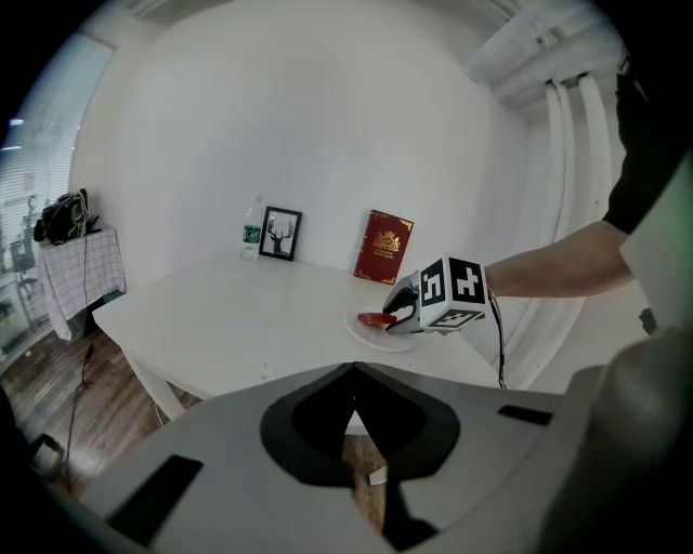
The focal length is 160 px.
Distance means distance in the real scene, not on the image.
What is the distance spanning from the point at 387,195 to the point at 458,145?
0.436 metres

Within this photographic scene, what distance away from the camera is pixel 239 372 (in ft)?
0.535

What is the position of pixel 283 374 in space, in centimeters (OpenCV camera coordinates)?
(-8.2, 12.4, 18.2)

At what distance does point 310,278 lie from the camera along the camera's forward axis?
1.694 ft

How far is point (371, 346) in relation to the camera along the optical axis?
0.275 m

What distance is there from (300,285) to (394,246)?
39.5cm

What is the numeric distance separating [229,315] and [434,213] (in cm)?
78.0

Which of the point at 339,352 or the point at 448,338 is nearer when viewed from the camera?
the point at 339,352

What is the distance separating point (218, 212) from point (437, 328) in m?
0.887

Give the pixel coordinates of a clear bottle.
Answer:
(250,227)

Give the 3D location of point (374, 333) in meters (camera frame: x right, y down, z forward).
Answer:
(0.051, 0.110, 0.307)

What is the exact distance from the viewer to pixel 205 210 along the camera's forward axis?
1.916 feet

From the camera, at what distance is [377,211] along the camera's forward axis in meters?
0.591

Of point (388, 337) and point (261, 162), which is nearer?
point (388, 337)

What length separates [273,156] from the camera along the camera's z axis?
538 millimetres

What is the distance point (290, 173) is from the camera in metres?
0.567

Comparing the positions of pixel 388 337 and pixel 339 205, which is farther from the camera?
pixel 339 205

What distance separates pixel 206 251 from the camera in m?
0.645
